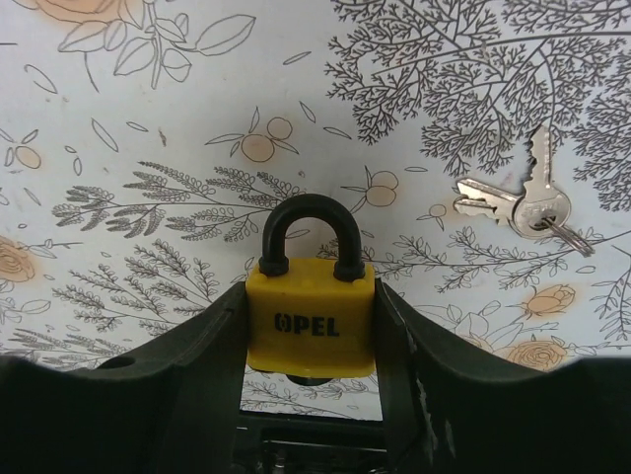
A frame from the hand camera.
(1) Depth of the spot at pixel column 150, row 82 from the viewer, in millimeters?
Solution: Depth: 125 mm.
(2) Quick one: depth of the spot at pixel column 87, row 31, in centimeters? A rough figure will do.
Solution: Approximately 12 cm.
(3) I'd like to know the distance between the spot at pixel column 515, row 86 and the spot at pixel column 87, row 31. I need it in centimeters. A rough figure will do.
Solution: About 13 cm.
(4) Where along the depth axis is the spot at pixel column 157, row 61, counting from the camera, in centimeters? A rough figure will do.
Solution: It's about 12 cm away.
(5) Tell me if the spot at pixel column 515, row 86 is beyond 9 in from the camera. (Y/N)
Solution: N
